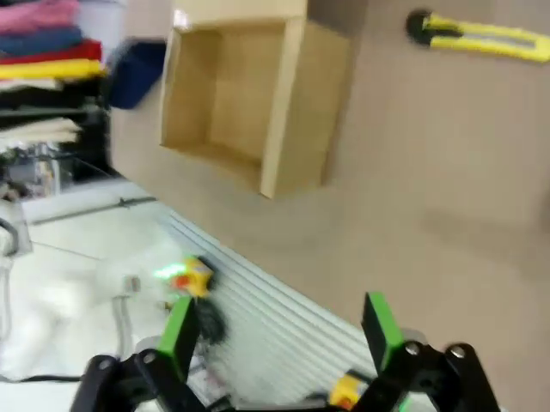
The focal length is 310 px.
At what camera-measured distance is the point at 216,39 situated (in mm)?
427

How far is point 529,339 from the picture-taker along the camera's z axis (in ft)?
0.731

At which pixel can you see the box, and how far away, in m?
(241,94), 0.426 m

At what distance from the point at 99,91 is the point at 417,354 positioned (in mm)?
1936

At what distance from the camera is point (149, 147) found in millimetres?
643

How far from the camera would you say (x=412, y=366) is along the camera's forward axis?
85 mm

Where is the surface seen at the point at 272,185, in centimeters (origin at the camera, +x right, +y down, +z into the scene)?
(-0.2, -2.6, 29.9)

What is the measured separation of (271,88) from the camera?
0.387 metres

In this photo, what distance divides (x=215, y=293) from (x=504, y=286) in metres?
0.711

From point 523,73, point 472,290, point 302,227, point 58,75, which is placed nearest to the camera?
point 523,73

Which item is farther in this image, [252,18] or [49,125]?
[49,125]

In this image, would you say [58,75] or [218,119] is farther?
[58,75]

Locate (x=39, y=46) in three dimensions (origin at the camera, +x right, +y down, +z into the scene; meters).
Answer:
(-1.221, -0.863, 1.110)

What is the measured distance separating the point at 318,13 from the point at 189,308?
0.347m

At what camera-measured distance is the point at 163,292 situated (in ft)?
2.781

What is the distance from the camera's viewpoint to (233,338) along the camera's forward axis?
0.810m

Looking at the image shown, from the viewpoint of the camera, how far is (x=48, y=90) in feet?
4.194

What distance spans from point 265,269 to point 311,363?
0.311 metres
